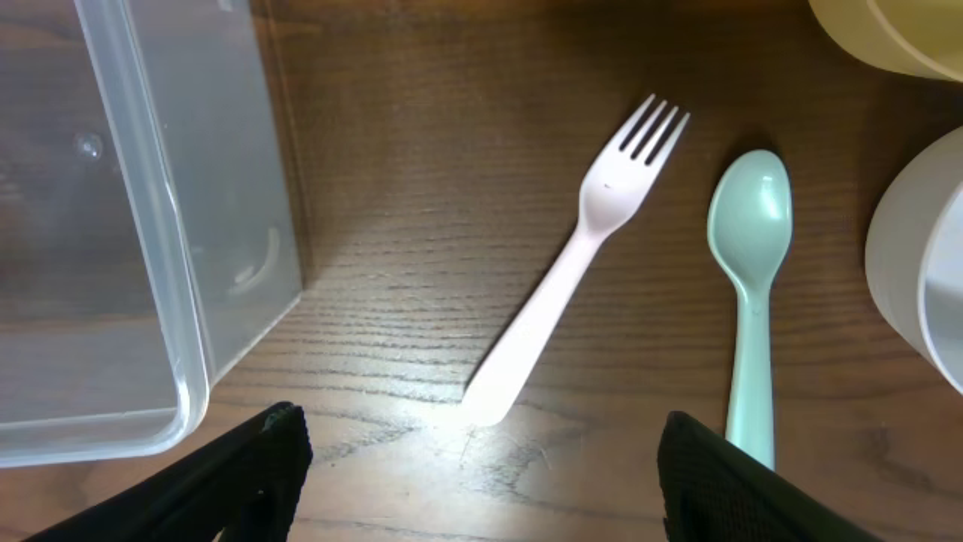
In image space, the end effector points at the mint-green plastic spoon after moving up.
The alignment correction needed for the fork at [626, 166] in the end effector's frame is 6 centimeters to the right and 3 centimeters up.
